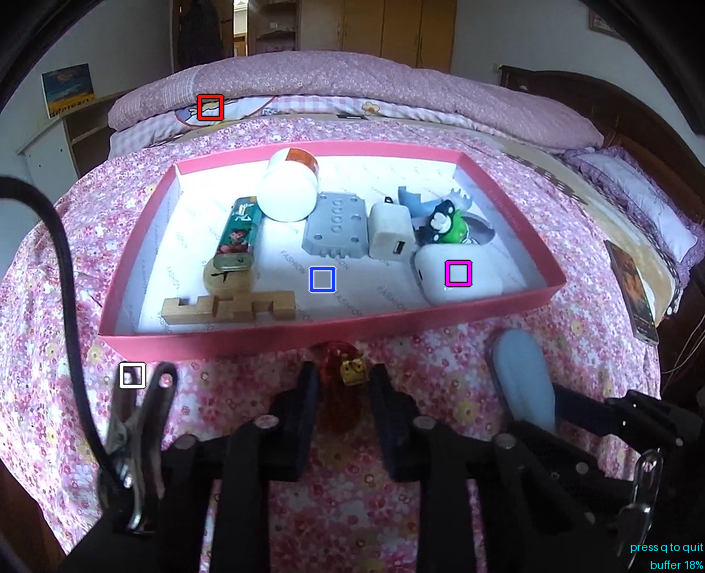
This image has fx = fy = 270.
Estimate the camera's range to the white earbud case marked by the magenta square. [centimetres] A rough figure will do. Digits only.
14
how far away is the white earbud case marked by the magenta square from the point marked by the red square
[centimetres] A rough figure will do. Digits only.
74
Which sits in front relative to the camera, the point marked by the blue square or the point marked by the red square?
point marked by the blue square
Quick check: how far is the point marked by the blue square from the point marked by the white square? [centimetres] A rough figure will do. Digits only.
13
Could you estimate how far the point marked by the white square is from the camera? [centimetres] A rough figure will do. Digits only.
11
